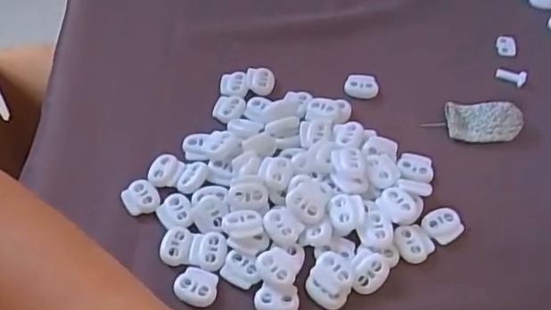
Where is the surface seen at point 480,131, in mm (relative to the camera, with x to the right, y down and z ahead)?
(129, -15, 355)

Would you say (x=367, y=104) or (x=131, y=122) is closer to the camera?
(x=367, y=104)

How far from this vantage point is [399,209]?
1.023 feet

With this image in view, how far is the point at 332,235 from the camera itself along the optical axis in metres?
0.30

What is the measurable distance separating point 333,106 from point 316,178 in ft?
0.19

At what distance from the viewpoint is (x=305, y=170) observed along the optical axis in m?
0.33

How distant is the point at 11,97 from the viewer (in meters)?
0.76

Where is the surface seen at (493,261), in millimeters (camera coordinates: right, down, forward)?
(119, 58, 307)

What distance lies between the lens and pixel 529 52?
410 mm

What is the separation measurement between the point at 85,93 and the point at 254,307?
0.32m

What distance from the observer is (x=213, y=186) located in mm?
329

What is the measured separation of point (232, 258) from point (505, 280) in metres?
0.15

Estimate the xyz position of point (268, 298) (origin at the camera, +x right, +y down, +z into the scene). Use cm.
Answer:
(-0.3, 7.3, 28.7)

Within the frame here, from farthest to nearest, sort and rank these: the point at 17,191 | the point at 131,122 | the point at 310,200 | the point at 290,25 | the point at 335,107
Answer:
the point at 131,122, the point at 290,25, the point at 335,107, the point at 310,200, the point at 17,191

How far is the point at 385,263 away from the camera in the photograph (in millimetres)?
294

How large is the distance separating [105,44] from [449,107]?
29.0 centimetres

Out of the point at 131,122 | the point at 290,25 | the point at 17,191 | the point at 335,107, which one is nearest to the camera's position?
the point at 17,191

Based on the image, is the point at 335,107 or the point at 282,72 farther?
the point at 282,72

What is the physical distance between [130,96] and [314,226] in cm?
27.7

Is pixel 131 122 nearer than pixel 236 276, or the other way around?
pixel 236 276

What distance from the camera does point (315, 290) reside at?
0.29 metres

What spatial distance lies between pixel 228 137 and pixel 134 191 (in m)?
0.06

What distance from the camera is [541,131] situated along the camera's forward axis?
375 millimetres
